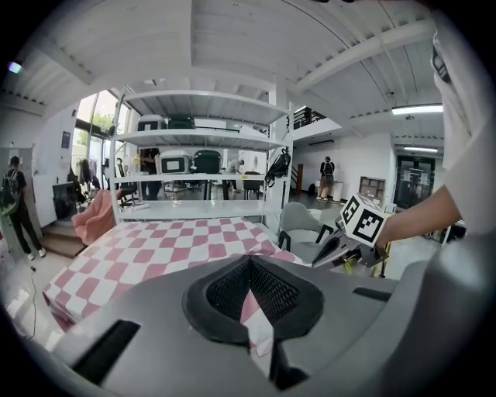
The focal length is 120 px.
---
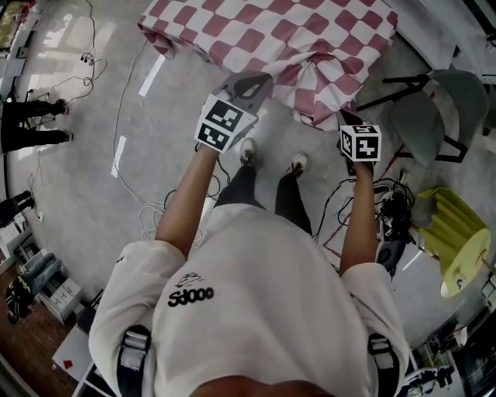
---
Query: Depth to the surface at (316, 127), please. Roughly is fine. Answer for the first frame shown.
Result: roughly 340cm
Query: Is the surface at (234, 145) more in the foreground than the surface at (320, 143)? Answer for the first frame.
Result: yes
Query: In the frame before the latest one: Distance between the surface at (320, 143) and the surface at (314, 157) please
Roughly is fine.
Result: roughly 68cm
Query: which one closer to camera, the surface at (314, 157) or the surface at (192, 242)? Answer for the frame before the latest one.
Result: the surface at (192, 242)
